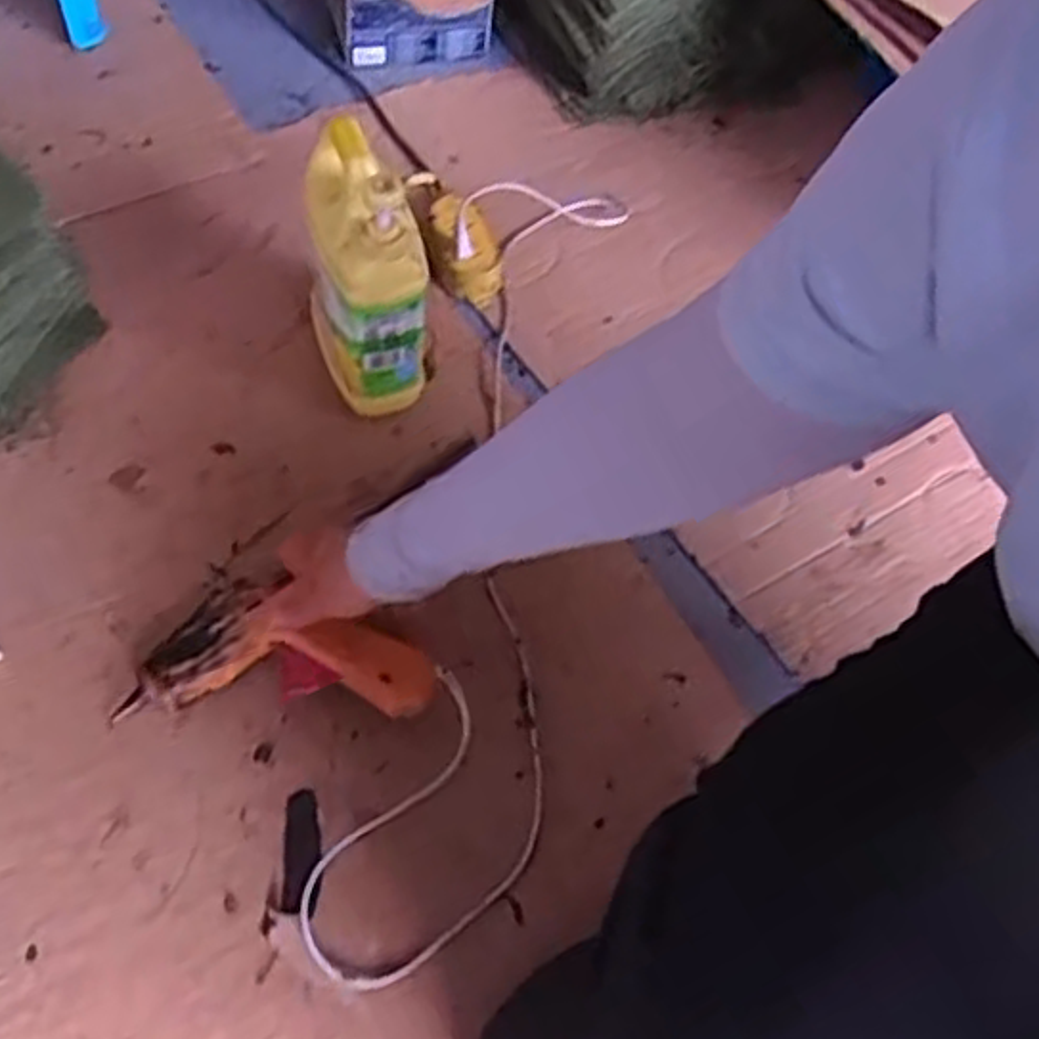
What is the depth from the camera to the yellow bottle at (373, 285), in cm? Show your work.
Opposite edges: (353, 116), (370, 419)
Actual span across the view ≈ 24.2 cm
Span in the image = sqrt((370 - 353)^2 + (419 - 116)^2) = 303 px
Focal length ≈ 1070 px
Distance from the camera = focal length * actual span / span in the image = 1070 * 24.2 / 303 = 85.5 cm
